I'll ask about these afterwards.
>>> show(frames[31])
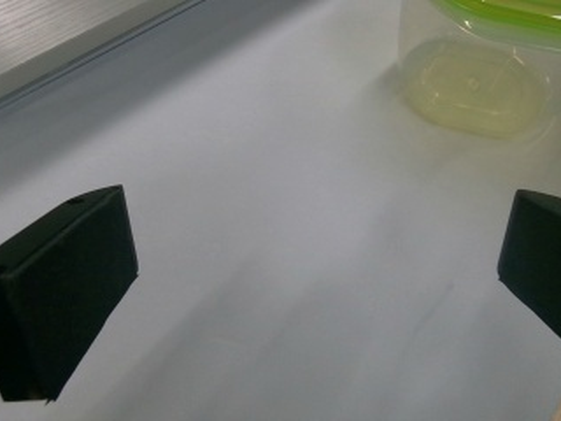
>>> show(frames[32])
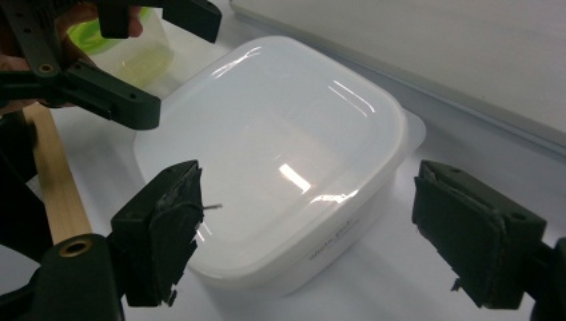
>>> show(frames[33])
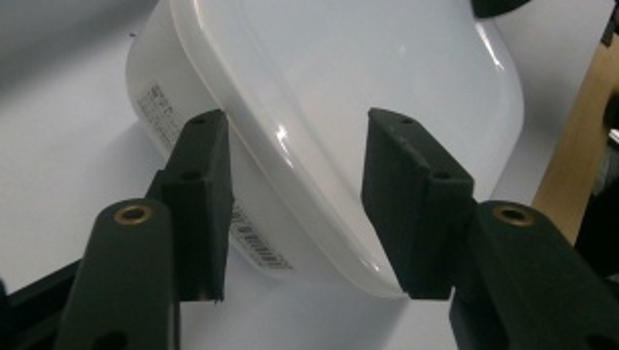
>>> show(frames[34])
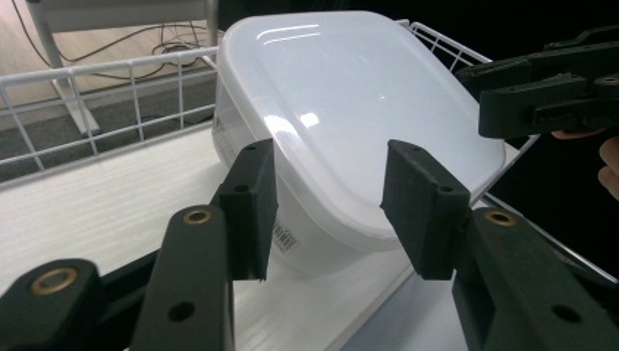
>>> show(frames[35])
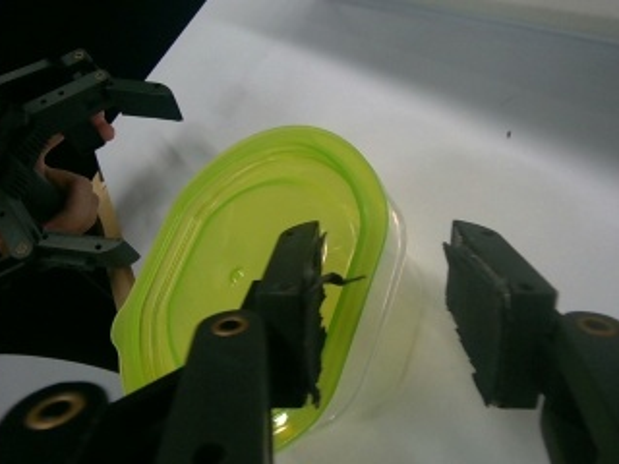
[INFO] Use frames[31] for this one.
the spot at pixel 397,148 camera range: 16 cm
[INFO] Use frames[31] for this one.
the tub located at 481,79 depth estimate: 19 cm
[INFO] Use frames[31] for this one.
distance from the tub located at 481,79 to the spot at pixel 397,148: 7 cm
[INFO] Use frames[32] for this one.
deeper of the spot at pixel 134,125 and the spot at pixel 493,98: the spot at pixel 493,98
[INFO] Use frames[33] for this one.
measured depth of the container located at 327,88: 13 cm
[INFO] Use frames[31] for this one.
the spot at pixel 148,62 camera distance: 19 cm
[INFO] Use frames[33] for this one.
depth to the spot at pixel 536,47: 33 cm
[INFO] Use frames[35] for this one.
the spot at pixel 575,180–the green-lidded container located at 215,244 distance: 13 cm
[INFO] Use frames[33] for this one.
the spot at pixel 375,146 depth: 10 cm
